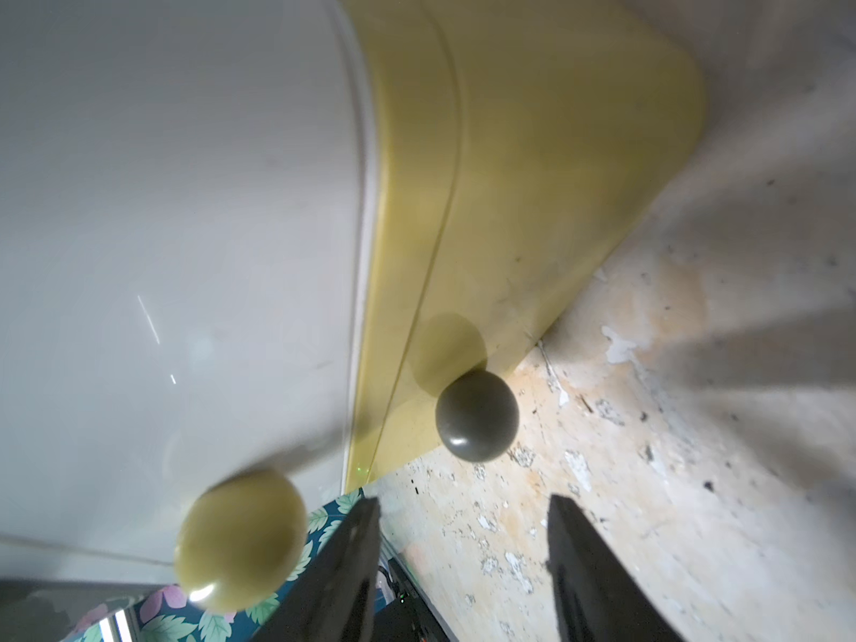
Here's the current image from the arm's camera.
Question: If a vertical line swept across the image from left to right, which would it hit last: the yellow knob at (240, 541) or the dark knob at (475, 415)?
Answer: the dark knob

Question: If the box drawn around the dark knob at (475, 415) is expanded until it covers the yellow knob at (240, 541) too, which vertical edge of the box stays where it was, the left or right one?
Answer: right

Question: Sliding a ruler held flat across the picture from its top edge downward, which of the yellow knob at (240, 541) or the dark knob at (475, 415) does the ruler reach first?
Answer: the dark knob

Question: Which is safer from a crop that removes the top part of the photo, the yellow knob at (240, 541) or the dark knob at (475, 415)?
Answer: the yellow knob

